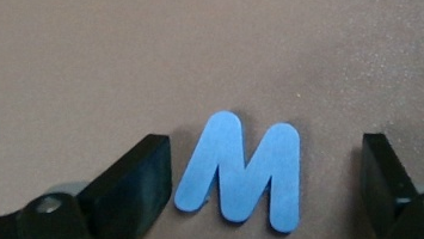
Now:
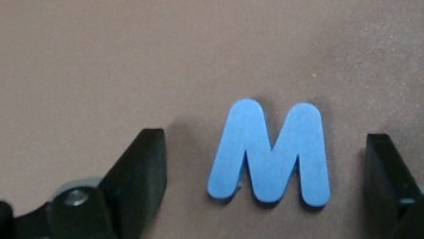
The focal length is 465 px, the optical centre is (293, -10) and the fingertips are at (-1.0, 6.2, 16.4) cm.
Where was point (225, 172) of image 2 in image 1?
[194, 185]
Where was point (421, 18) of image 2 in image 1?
[414, 50]
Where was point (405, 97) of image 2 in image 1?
[388, 130]
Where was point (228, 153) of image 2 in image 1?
[200, 165]
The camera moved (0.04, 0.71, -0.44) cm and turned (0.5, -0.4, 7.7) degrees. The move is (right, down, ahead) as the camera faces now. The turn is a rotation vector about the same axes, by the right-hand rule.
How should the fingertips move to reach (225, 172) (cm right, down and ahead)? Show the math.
Match in image 1: (194, 185)
Lens distortion: small
With the camera's turn undone = (194, 185) rotated by (-0.5, 0.4, -7.7) degrees = (224, 201)
Disparity in y = 201 - 172 = 29 px
Pixels from centre = 201 - (-10) = 211 px
Depth = (focal length × move down - pixels from centre × move ahead) / disparity = (465 × 0.71 - 211 × (-0.44)) / 29 = (330.15 - (-92.84)) / 29 = 422.99 / 29 = 14.6 cm
Right of the camera = (x - centre x) × depth / focal length = (225 - 293) × 14.6 / 465 = -2.1 cm
Down from the camera = (y - centre y) × depth / focal length = (172 - (-10)) × 14.6 / 465 = 5.7 cm
Offset = (right, down, depth) - fingertips = (-2.1, 5.7, 14.6) - (-1.0, 6.2, 16.4) = (-1.1, -0.5, -1.8) cm
If I closed now, would that point be between the fingertips? yes
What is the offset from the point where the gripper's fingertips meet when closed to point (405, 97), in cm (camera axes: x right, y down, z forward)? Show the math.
Match in image 1: (388, 130)
Lens distortion: small
With the camera's turn undone = (388, 130) rotated by (-0.5, 0.4, -7.7) degrees = (410, 120)
Disparity in y = 120 - 97 = 23 px
Pixels from centre = 120 - (-10) = 130 px
Depth = (focal length × move down - pixels from centre × move ahead) / disparity = (465 × 0.71 - 130 × (-0.44)) / 23 = (330.15 - (-57.2)) / 23 = 387.35 / 23 = 16.8 cm
Right of the camera = (x - centre x) × depth / focal length = (405 - 293) × 16.8 / 465 = 4.0 cm
Down from the camera = (y - centre y) × depth / focal length = (97 - (-10)) × 16.8 / 465 = 3.9 cm
Offset = (right, down, depth) - fingertips = (4.0, 3.9, 16.8) - (-1.0, 6.2, 16.4) = (5.0, -2.3, 0.4) cm
If I closed now, would that point be between the fingertips? no
